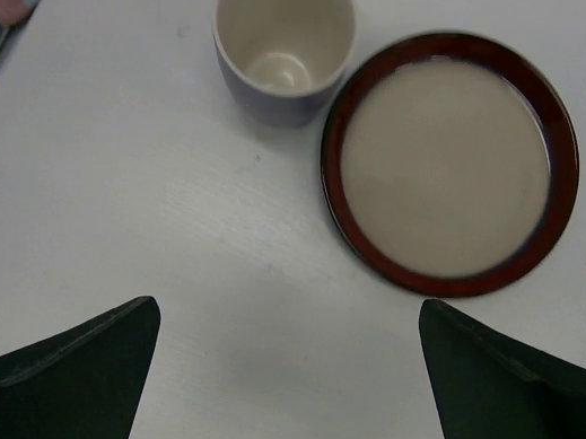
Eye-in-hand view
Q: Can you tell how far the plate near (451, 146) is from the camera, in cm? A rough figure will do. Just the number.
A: 35
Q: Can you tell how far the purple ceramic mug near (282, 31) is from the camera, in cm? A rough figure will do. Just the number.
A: 31
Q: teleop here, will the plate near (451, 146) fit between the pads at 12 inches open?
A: yes
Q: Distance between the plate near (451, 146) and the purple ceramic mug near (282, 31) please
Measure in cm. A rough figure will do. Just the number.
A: 16
